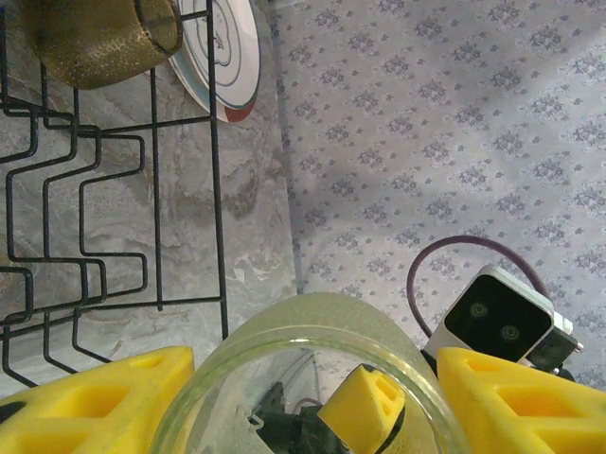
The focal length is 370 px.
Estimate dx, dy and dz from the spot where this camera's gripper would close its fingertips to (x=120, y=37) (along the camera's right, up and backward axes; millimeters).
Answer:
(-121, 157, -142)

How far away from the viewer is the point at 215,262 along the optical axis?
0.489 meters

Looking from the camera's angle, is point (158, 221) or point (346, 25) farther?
point (346, 25)

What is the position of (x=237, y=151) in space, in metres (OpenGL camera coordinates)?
(-0.106, 0.114, -0.560)

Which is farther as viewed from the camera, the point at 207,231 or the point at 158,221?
the point at 207,231

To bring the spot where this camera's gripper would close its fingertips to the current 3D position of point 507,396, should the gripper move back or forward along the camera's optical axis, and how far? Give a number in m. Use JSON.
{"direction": "back", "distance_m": 0.024}

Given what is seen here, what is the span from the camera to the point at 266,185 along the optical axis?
658mm

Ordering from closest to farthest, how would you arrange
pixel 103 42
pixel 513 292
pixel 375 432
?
pixel 375 432 < pixel 513 292 < pixel 103 42

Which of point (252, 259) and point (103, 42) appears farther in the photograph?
point (252, 259)

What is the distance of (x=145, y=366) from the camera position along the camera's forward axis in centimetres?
7.9

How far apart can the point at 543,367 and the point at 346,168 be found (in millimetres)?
636

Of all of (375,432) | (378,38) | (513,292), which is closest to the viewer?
(375,432)

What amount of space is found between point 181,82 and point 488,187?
1.894 ft

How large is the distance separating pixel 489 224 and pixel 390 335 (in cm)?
72.9

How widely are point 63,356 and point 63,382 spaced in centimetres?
26.2

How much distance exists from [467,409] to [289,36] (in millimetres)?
844

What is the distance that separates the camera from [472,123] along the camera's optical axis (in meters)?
0.705

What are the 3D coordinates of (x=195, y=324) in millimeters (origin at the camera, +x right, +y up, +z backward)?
(-133, -115, -439)

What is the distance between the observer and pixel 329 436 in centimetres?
48.5

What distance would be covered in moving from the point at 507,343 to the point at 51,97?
0.353 metres

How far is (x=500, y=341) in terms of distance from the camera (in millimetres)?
194

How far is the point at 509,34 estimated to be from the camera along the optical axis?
66.5 cm

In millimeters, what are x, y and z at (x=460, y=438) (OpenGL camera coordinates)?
(29, -40, -70)

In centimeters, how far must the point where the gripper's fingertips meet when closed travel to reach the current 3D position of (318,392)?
83.1

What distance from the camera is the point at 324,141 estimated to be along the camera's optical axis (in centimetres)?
79.5

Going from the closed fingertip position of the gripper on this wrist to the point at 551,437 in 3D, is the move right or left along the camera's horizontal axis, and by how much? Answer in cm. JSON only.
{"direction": "right", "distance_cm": 3.6}

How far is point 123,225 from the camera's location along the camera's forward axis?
1.128 feet
